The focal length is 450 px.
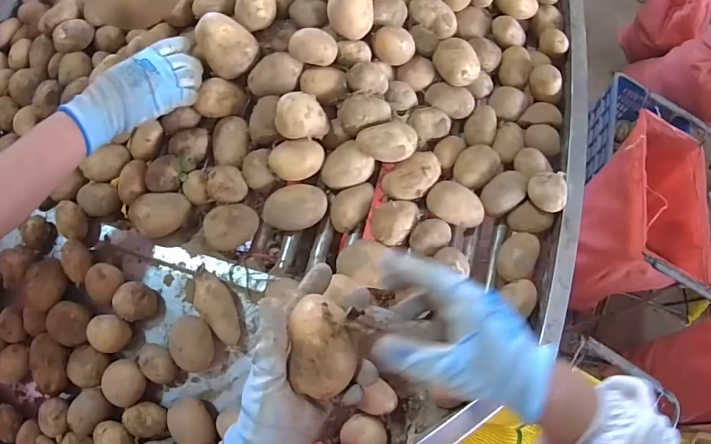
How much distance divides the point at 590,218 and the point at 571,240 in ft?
1.214

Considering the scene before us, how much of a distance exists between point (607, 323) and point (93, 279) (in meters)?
1.421

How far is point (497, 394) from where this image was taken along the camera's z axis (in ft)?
0.918

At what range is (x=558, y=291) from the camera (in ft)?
1.507

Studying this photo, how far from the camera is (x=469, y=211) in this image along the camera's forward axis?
512 millimetres

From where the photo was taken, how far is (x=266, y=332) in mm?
298

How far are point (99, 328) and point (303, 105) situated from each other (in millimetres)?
332

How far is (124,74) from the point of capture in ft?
1.358

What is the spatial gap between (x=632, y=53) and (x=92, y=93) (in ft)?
6.303

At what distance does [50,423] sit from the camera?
1.312ft

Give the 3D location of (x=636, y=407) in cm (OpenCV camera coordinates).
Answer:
(21.0, 12.8, 26.3)

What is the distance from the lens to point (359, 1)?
1.517 feet

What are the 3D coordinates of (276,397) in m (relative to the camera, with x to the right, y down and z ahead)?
(-0.053, 0.123, 0.295)

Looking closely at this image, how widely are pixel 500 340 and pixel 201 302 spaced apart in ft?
1.025

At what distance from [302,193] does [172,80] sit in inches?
7.49

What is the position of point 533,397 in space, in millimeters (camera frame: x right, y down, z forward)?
(123, 114, 271)

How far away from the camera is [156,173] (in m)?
0.491

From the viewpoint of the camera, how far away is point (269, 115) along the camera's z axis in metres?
0.504
